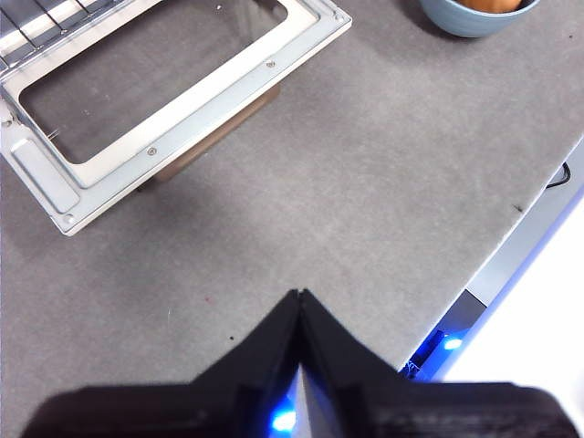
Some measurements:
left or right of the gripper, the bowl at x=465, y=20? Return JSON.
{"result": "right"}
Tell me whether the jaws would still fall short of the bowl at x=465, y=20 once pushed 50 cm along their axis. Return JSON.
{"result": false}
